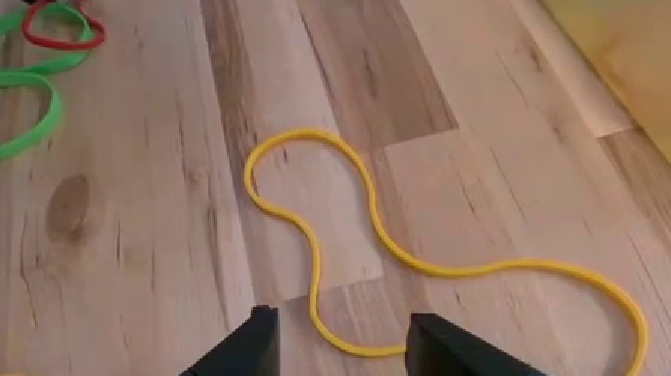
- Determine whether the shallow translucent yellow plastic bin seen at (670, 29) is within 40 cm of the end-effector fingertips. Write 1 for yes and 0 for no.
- 1
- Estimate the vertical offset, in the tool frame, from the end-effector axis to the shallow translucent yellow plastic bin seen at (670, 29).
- 6.8 cm up
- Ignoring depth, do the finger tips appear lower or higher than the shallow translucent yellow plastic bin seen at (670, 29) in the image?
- lower
